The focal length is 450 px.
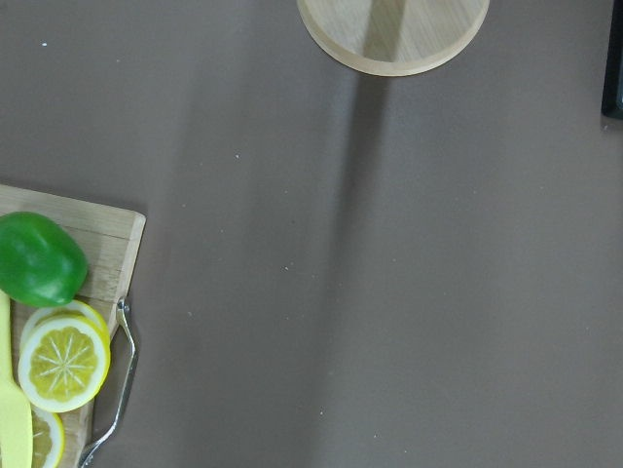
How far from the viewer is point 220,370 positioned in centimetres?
32.0

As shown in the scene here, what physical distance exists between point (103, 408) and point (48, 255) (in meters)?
0.12

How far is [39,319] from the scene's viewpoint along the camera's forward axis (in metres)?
0.30

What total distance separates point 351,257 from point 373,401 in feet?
0.33

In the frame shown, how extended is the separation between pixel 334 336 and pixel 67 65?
295 millimetres

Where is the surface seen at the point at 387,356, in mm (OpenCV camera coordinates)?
(53, 87, 317)

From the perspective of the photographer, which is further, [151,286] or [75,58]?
[75,58]

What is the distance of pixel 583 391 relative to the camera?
1.017 ft

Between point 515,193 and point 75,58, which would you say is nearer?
point 515,193

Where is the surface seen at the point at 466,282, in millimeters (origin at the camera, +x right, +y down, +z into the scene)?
(110, 36, 322)

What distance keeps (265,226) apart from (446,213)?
0.437 feet

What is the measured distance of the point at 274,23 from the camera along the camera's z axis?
35.4 cm

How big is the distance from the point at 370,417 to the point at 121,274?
0.657ft

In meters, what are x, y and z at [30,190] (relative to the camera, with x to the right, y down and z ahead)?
(-0.204, -0.030, 0.325)

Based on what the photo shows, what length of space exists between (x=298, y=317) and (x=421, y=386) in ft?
0.32

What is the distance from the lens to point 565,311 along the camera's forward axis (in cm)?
31.7

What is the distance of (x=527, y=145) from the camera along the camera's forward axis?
1.095 feet

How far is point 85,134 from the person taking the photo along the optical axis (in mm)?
346

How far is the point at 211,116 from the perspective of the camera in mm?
345

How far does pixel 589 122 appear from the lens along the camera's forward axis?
13.18 inches

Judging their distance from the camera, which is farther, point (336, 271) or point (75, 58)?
point (75, 58)
